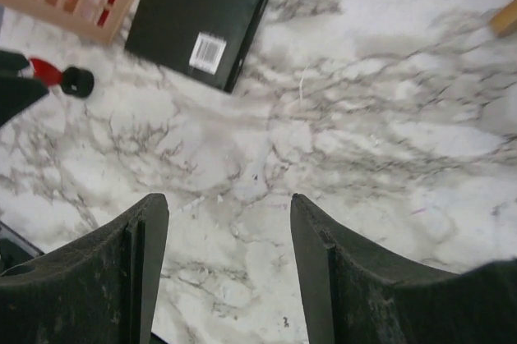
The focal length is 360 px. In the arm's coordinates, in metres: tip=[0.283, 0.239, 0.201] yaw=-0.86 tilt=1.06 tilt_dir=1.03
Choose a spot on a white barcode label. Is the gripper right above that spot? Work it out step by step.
White barcode label: at (210, 45)
Where the gripper would land: (338, 196)
Gap right in the image ≈ -0.113 m
Gap up in the image ≈ 0.150 m
Image right, in the arm's axes = (cos(yaw), sin(yaw)) = (cos(-0.86), sin(-0.86)) = (0.652, -0.758)
Image up, in the arm's axes = (-sin(yaw), cos(yaw)) = (0.758, 0.652)
Move = gap right × image right + gap up × image up = -0.113 × (0.652, -0.758) + 0.150 × (0.758, 0.652) = (0.040, 0.183) m
Target = tip + move = (0.283, 0.239) + (0.040, 0.183) = (0.323, 0.422) m
Length of the move = √(0.040² + 0.183²) = 0.187 m
Lined up (within 0.02 m)? 0.187 ≥ 0.02, so no
